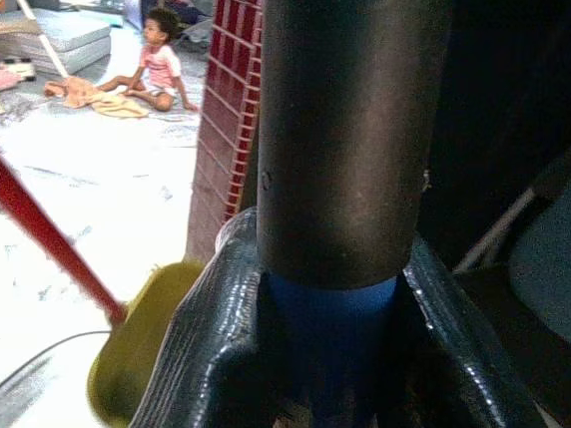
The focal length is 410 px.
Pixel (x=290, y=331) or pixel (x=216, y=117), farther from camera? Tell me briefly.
Pixel (x=216, y=117) lies farther out.
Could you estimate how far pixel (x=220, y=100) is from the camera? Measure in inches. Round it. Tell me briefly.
25 inches or so.
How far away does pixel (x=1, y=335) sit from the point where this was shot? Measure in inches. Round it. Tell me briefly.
The depth is 38 inches.
